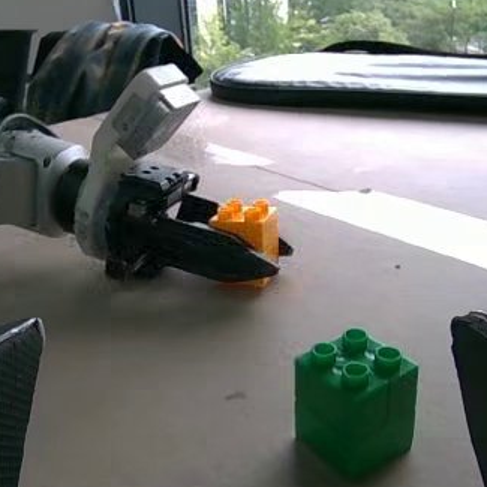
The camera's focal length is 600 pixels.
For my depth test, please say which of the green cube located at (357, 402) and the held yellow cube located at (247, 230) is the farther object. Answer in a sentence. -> In terms of distance to the camera, between the green cube located at (357, 402) and the held yellow cube located at (247, 230) the larger belongs to the held yellow cube.
